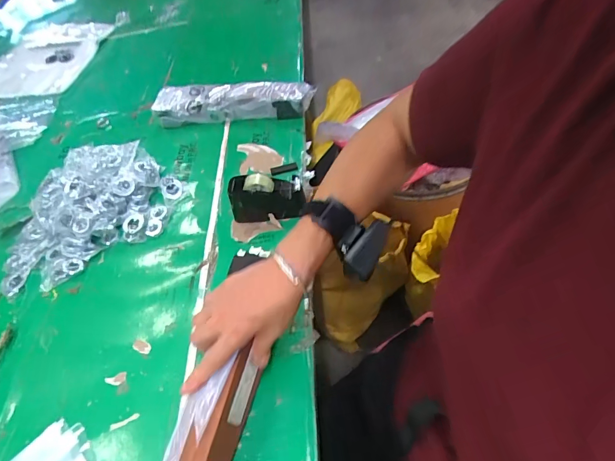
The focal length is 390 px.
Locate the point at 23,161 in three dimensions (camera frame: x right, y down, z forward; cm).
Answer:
(-57.3, -14.0, 77.2)

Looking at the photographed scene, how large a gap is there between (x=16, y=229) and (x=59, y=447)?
39.9 cm

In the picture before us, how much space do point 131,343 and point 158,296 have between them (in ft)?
0.234

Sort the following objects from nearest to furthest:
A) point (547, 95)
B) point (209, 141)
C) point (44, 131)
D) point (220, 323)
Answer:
point (547, 95) → point (220, 323) → point (209, 141) → point (44, 131)

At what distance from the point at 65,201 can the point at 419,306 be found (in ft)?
2.353

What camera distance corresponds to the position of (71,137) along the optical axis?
0.819 metres

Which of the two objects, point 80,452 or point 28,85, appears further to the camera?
point 28,85

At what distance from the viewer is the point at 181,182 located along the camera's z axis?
26.38 inches

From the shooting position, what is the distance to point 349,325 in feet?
3.428

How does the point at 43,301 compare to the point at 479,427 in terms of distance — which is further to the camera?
the point at 43,301

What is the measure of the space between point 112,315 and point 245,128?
0.405 metres

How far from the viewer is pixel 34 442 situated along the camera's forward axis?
0.446m

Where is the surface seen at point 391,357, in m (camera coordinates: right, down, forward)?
(0.110, 0.167, 0.514)

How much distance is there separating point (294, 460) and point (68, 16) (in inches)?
54.09

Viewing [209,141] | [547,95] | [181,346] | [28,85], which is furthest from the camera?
[28,85]

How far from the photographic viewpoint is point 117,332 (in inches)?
20.99

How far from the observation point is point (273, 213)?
0.597 m

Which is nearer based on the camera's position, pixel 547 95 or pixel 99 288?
pixel 547 95

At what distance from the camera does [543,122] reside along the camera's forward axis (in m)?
0.209

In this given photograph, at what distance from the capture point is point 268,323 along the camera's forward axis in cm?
39.7

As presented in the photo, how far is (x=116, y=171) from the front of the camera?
2.249ft

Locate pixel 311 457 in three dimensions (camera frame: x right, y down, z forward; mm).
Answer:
(4, 239, 413)

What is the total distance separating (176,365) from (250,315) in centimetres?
16.8
